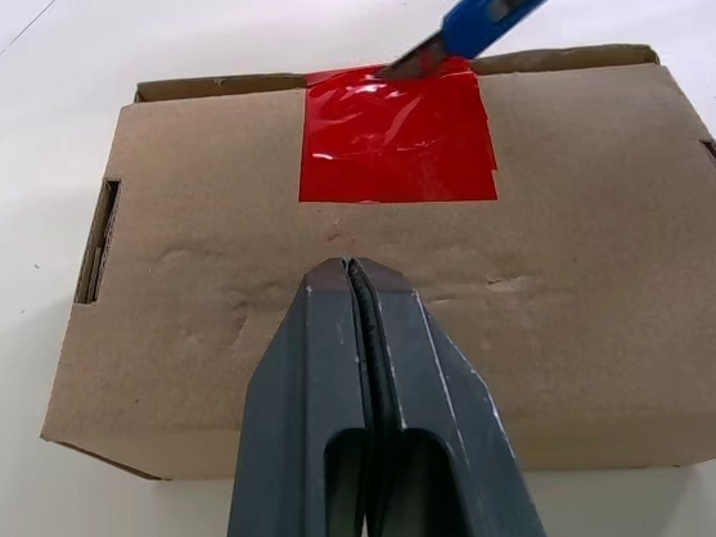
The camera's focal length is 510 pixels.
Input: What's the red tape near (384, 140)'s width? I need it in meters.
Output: ~0.045 m
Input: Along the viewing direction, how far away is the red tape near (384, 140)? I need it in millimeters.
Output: ~124 mm
